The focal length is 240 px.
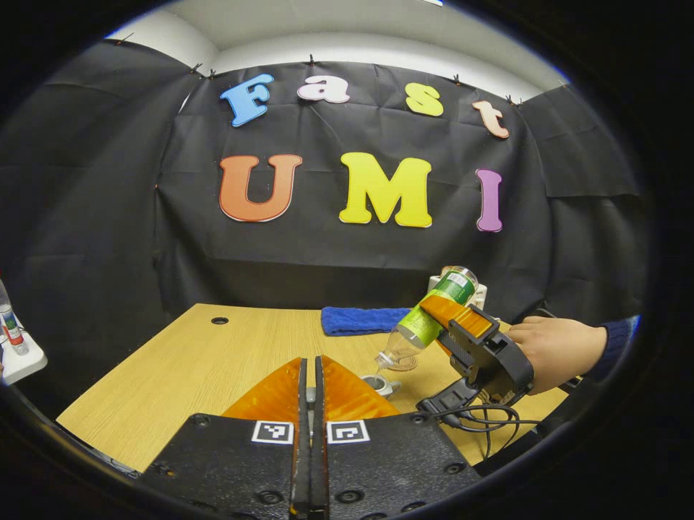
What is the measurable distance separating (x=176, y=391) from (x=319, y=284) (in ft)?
1.889

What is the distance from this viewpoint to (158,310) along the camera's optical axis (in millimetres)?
625

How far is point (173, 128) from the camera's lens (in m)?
0.626

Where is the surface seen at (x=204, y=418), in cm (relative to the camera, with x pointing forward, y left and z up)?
(5.4, 4.9, -6.8)

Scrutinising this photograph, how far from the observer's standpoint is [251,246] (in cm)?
73.3

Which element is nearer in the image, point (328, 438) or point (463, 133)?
point (328, 438)

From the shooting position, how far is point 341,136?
76.8 centimetres

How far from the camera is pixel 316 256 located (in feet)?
2.502

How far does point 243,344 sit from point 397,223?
25.48 inches

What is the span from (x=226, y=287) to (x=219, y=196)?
1.247 feet

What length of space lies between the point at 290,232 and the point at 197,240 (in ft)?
1.126

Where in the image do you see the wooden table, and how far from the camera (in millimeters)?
(194, 368), 326 millimeters

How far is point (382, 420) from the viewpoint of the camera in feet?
0.215

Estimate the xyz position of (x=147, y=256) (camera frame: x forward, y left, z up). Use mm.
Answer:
(593, 695, 20)

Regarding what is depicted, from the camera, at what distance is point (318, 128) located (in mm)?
762

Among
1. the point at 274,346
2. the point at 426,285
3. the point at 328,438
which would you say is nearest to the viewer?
the point at 328,438

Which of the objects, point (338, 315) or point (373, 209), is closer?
point (338, 315)

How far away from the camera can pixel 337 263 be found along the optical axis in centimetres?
77.1
